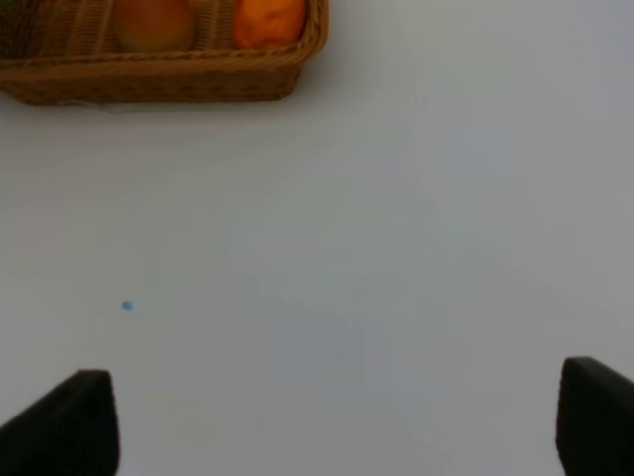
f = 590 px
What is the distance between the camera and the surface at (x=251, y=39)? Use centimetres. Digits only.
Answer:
45.2
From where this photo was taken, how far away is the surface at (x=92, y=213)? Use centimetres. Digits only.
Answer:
44.3
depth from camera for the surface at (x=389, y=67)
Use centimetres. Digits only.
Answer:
51.3
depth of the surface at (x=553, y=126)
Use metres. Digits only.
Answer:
0.472
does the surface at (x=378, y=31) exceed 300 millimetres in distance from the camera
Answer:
Yes.
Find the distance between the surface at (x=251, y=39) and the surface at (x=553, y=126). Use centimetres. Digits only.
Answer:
24.3
